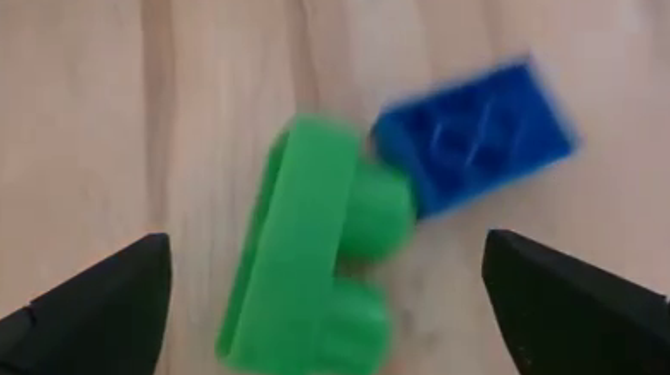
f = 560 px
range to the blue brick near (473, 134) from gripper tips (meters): 0.081
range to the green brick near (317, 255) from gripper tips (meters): 0.036
